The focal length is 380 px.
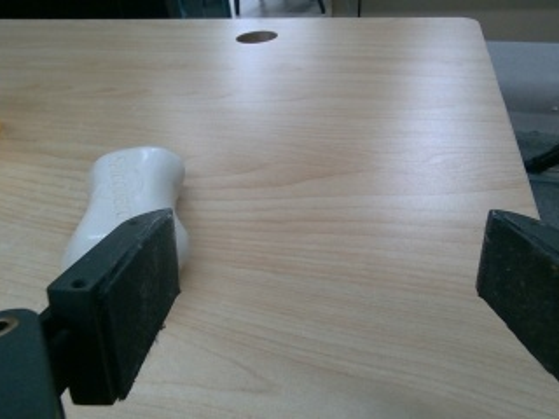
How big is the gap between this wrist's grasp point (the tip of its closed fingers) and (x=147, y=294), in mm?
53

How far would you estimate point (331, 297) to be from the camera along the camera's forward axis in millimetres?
157

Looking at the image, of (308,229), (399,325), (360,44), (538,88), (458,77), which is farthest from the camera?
(538,88)

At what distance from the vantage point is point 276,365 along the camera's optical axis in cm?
13.7

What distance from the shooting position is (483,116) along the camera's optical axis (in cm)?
25.8

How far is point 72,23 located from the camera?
57.8cm

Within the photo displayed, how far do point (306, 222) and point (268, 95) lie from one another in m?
0.162

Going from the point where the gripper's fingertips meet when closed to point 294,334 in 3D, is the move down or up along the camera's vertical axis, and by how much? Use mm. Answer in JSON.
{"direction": "down", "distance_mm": 42}

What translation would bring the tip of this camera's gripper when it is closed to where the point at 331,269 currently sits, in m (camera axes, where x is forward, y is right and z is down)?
(0.057, 0.009, 0.020)

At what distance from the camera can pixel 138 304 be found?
7.7cm

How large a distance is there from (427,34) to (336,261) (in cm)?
34.6

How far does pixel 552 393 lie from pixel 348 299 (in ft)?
0.244

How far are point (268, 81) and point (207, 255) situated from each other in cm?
21.2

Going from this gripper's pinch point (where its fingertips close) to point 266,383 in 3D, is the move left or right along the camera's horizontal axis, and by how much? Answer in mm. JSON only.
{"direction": "left", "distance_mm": 19}

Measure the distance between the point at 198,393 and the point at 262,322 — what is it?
1.36 inches

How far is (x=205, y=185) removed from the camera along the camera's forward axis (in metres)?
0.226

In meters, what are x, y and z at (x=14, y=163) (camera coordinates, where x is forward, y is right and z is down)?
(0.270, -0.182, -0.032)

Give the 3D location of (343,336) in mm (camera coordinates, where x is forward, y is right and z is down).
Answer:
(143, 24, 48)

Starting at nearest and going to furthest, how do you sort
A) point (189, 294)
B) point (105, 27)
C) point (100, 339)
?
point (100, 339) < point (189, 294) < point (105, 27)

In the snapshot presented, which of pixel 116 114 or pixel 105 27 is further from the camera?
pixel 105 27

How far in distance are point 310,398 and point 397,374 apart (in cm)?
3.1

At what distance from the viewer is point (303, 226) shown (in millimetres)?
192

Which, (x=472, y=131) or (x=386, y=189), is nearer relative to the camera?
(x=386, y=189)

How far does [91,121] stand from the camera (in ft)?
1.023

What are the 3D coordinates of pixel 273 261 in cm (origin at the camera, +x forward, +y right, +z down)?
(17.5, -0.2, 2.4)

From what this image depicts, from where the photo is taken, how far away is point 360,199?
7.96 inches

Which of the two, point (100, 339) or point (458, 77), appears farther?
point (458, 77)
